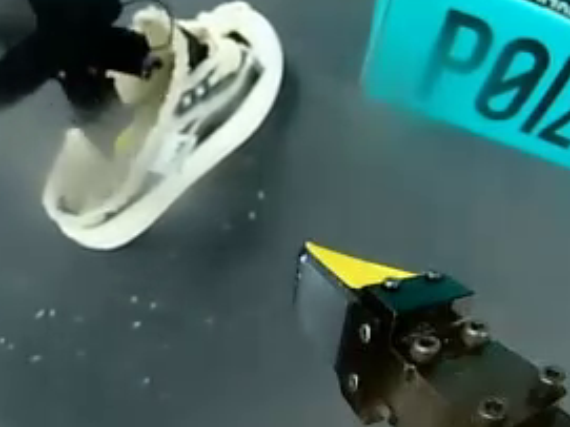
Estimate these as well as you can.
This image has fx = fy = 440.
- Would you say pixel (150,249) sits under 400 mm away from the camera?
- yes
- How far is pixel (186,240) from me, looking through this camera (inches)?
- about 13.5 in
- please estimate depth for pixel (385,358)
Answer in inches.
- about 3.2 in
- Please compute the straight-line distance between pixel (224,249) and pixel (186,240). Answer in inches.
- about 1.2 in
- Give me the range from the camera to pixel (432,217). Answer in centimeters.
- about 37.6 cm
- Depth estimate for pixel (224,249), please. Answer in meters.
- about 0.344 m
